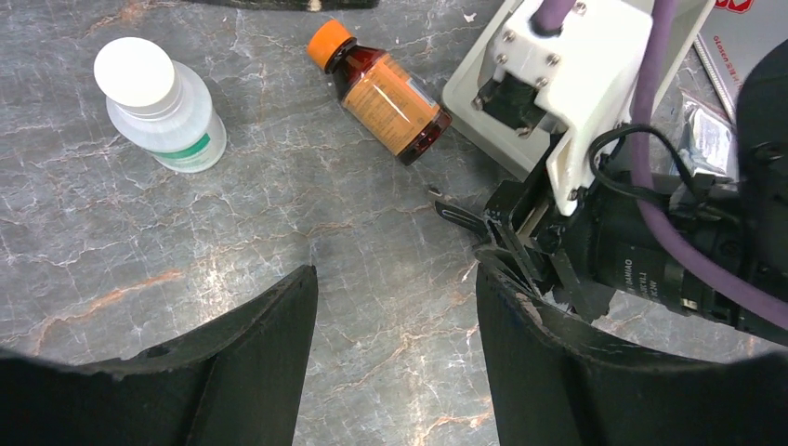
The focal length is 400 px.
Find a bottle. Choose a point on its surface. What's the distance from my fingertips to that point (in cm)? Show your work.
Where the fingertips would meet: pixel (394, 274), depth ≈ 14.9 cm
Bottle: pixel (406, 120), depth ≈ 24.7 cm
Forward = object depth - fingertip depth = 24.7 - 14.9 = 9.8 cm
Right of the fingertips ≈ 0.6 cm
Down from the fingertips ≈ -8.3 cm
Straight-line distance = √(forward² + right² + down²) = √(9.8² + 0.6² + (-8.3)²) = 12.9 cm
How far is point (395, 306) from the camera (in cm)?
28.2
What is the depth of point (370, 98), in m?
0.246
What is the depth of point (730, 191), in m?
0.148
